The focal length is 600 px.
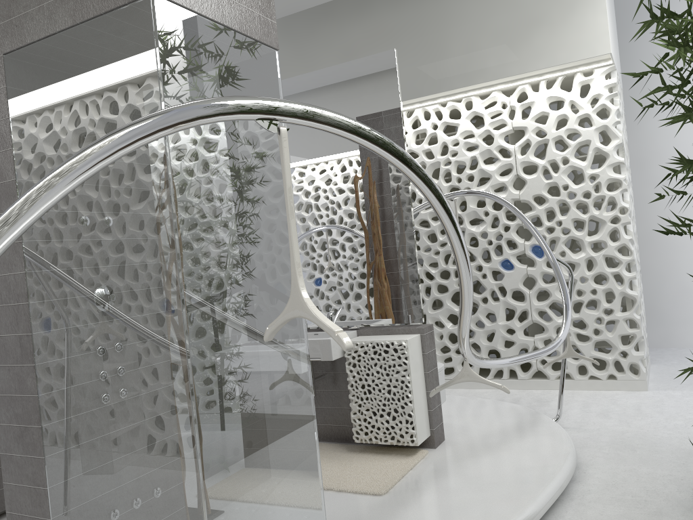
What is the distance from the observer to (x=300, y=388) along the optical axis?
2.76 m

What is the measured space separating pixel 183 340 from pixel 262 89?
3.97 feet

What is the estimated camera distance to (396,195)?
14.3 feet

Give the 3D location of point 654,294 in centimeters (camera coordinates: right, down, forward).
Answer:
(392, 44, 764)

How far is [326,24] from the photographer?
665 centimetres

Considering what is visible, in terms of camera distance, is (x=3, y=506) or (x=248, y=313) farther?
(x=3, y=506)

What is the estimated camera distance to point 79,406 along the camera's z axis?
2.45 metres

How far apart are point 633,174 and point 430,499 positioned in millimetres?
5925

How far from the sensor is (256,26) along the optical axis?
2705mm

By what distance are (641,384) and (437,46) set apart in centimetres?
386

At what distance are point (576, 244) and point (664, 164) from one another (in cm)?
173

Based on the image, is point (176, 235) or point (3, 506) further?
point (3, 506)

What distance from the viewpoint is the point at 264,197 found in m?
2.65

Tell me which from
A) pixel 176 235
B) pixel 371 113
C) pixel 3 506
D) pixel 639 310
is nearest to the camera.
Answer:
pixel 176 235

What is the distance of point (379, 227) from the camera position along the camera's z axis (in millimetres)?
4435

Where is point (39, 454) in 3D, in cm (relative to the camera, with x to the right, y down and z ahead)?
(-132, 84, 258)

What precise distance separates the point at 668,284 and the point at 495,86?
140 inches

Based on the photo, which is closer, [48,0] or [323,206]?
[48,0]

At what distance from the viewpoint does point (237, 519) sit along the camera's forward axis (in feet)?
7.55

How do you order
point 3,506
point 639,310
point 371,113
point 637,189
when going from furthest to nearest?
point 637,189 → point 639,310 → point 371,113 → point 3,506

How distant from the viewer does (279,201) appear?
2.75 m

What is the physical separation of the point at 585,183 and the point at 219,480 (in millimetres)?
4837

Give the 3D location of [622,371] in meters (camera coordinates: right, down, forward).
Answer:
(2.83, 1.14, 6.15)
